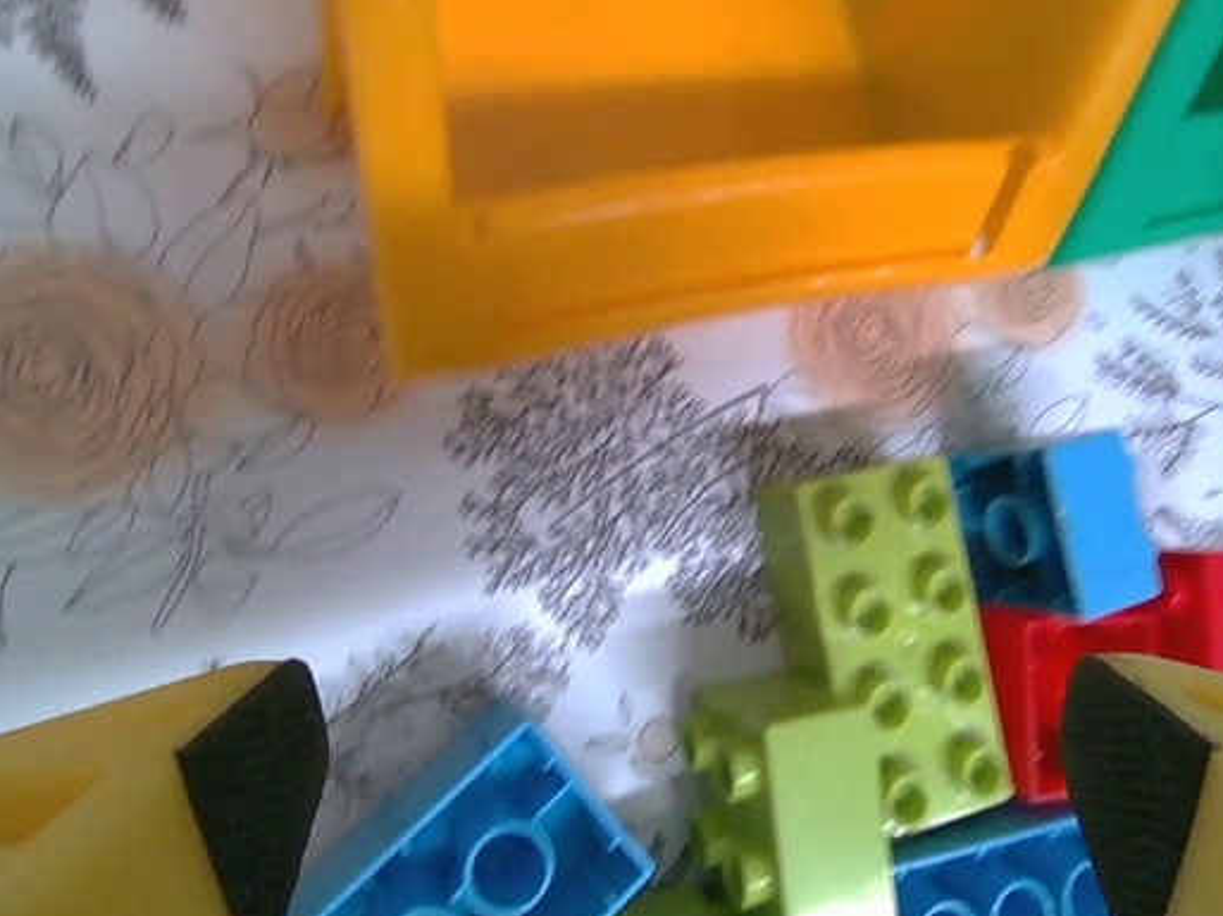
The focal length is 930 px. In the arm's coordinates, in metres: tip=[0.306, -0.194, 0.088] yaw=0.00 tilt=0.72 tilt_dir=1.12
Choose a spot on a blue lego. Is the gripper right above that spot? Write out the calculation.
Blue lego: at (475, 840)
Spot straight below the gripper: (537, 632)
Error right in the picture ~ -0.013 m
Error up in the picture ~ -0.026 m
Picture right, in the arm's axes = (cos(yaw), sin(yaw)) = (cos(0.00), sin(0.00)) = (1.000, 0.000)
Picture up, in the arm's axes = (-sin(yaw), cos(yaw)) = (0.000, 1.000)
Move = error right * picture right + error up * picture up = -0.013 * (1.000, 0.000) + (-0.026) * (0.000, 1.000) = (-0.013, -0.026) m
New position = tip + move = (0.306, -0.194) + (-0.013, -0.026) = (0.293, -0.220) m
Length of the move = sqrt((-0.013)**2 + (-0.026)**2) = 0.029 m
Lined up (within 0.02 m)? 0.029 >= 0.02, so no
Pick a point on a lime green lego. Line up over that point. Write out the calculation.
Lime green lego: at (892, 635)
Spot straight below the gripper: (537, 632)
Error right in the picture ~ 0.059 m
Error up in the picture ~ -0.001 m
Picture right, in the arm's axes = (cos(yaw), sin(yaw)) = (cos(0.00), sin(0.00)) = (1.000, 0.000)
Picture up, in the arm's axes = (-sin(yaw), cos(yaw)) = (0.000, 1.000)
Move = error right * picture right + error up * picture up = 0.059 * (1.000, 0.000) + (-0.001) * (0.000, 1.000) = (0.059, -0.001) m
New position = tip + move = (0.306, -0.194) + (0.059, -0.001) = (0.365, -0.195) m
Length of the move = sqrt(0.059**2 + (-0.001)**2) = 0.059 m
Lined up before the move (within 0.02 m)? 0.059 >= 0.02, so no
